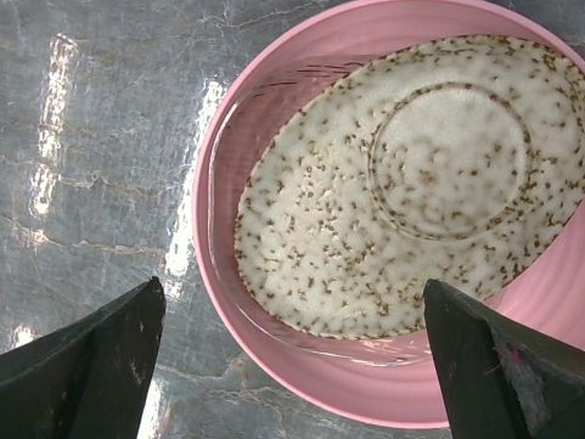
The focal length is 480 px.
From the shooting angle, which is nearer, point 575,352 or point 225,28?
point 575,352

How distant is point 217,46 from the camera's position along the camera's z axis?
9.76 inches

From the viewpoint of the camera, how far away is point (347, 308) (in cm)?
23.4

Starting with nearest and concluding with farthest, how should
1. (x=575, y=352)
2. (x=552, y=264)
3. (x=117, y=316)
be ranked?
(x=575, y=352) → (x=117, y=316) → (x=552, y=264)

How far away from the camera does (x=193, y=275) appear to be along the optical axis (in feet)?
0.903

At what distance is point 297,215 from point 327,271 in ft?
0.103

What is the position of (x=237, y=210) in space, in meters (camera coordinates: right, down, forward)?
(-0.028, -0.004, 0.242)

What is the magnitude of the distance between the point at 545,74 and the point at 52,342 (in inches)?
7.16

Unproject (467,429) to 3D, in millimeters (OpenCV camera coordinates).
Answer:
(42, 50, 112)

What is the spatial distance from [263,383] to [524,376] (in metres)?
0.213

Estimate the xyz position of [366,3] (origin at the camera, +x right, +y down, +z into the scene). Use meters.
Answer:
(0.031, -0.091, 0.201)

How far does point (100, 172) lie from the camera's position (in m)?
0.278

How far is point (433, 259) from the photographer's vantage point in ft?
0.696

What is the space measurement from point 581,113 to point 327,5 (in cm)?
12.5

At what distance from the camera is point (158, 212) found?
0.897ft

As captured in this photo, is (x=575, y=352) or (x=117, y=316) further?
(x=117, y=316)

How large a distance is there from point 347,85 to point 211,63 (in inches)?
3.35

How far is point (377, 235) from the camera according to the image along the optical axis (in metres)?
0.220

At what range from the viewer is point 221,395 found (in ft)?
0.936

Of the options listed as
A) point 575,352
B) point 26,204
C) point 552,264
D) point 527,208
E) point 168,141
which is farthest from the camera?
point 26,204

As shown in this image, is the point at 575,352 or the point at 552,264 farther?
the point at 552,264

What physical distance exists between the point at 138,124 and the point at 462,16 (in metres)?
0.175

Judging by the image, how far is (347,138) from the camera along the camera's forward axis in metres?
0.216
